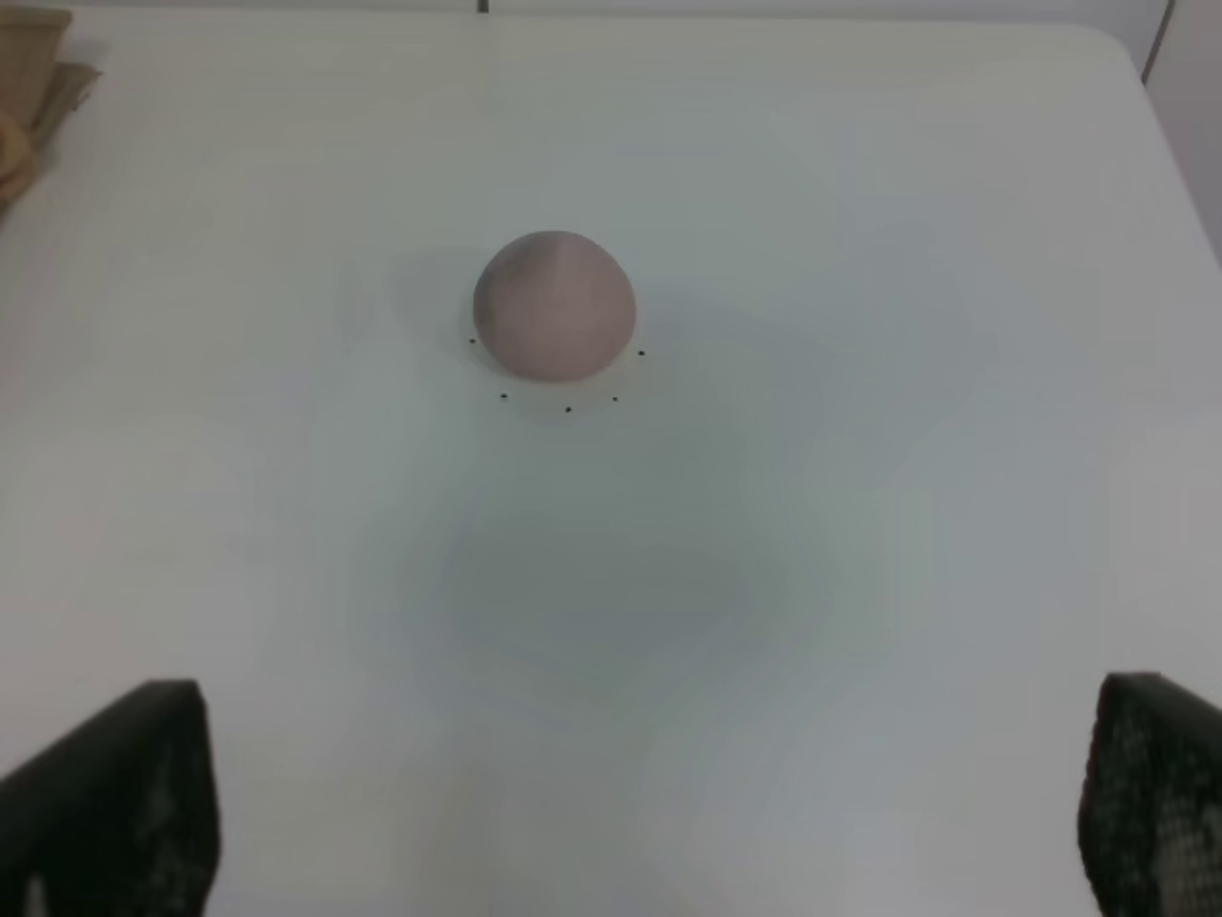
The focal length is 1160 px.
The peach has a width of 6.9 cm.
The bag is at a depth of 59.5 cm.
